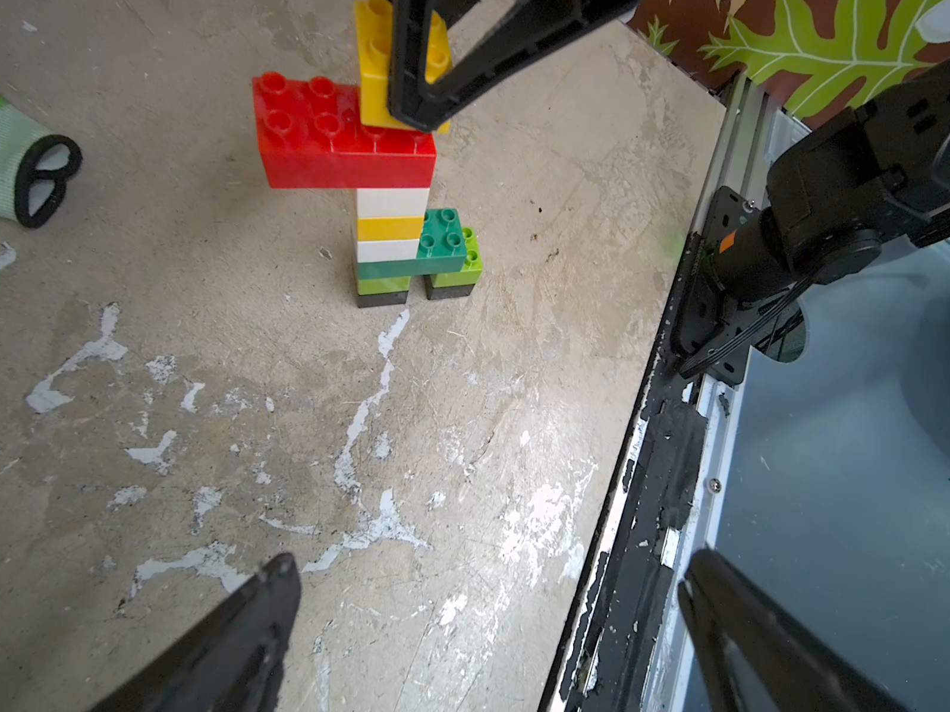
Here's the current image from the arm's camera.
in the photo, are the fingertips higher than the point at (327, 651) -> Yes.
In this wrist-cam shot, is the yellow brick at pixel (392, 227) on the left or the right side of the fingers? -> Left, that's it.
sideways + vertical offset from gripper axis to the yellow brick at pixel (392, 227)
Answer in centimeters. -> Shift 5.2 cm to the left and 4.9 cm up.
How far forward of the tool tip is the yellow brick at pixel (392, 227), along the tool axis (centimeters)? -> Approximately 13.6 cm.
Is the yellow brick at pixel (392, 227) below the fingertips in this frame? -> No.
